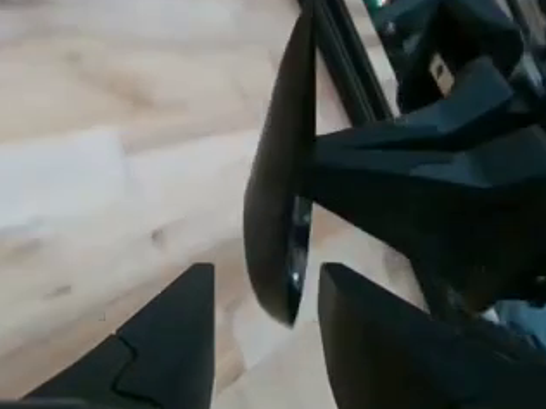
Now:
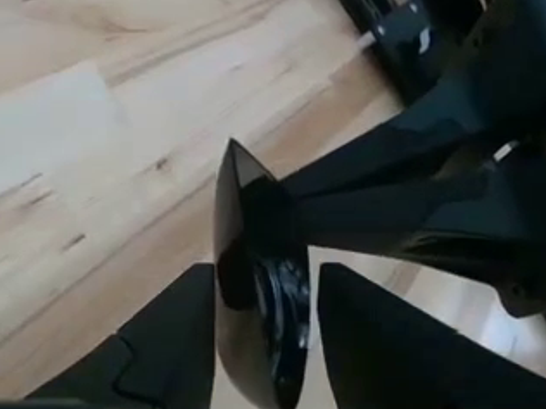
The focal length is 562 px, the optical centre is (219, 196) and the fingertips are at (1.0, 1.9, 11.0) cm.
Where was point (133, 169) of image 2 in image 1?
[129, 235]
